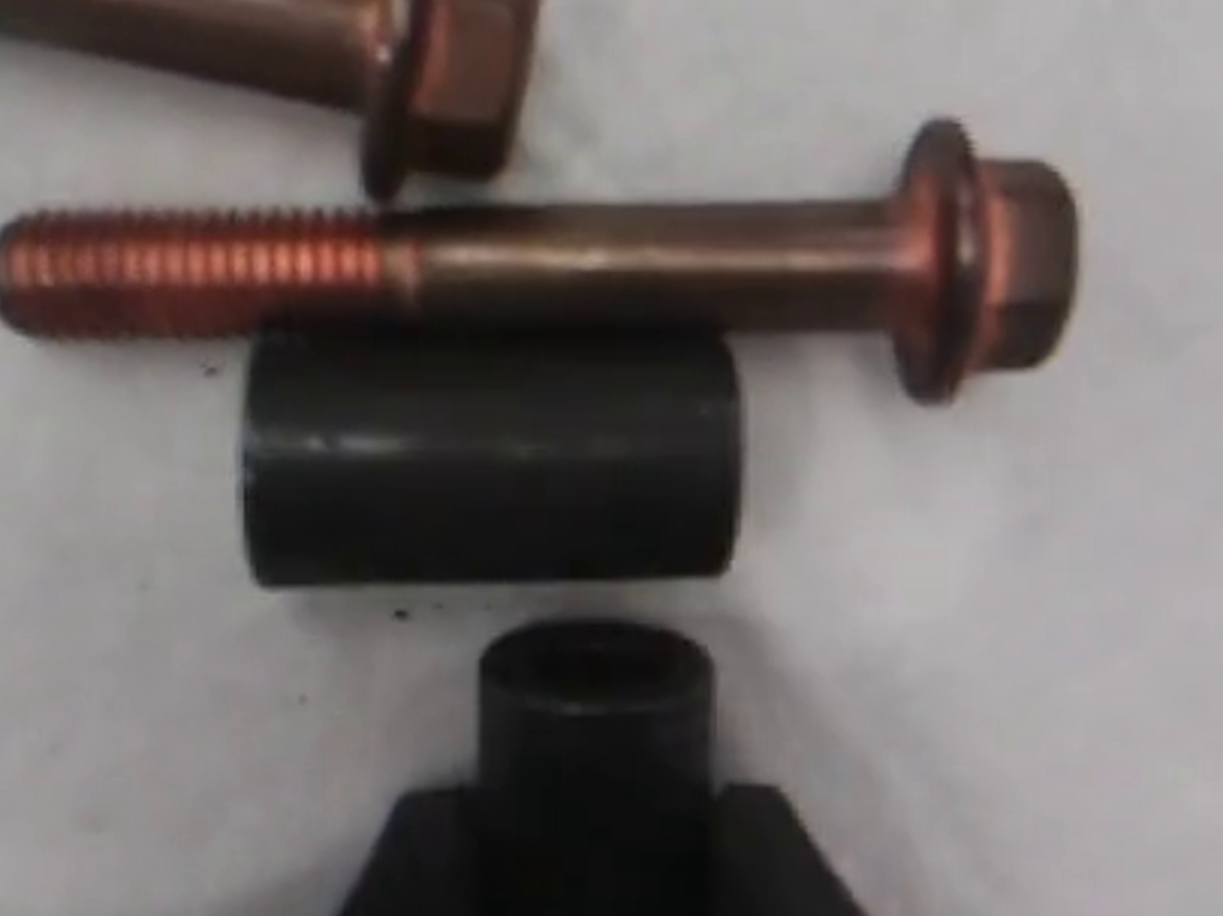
Q1. Report the depth value at the black sleeve at pixel 486,453.
(A) 4.0 inches (B) 14.2 inches (C) 7.6 inches
A1. (A) 4.0 inches

Q2. What length does the black sleeve at pixel 486,453 have?
(A) 1.4 inches (B) 3.6 inches (C) 2.2 inches (D) 5.9 inches
A2. (A) 1.4 inches

Q3. Could a parallel gripper set to 2 inches close around the black sleeve at pixel 486,453?
(A) No (B) Yes
A3. (B) Yes

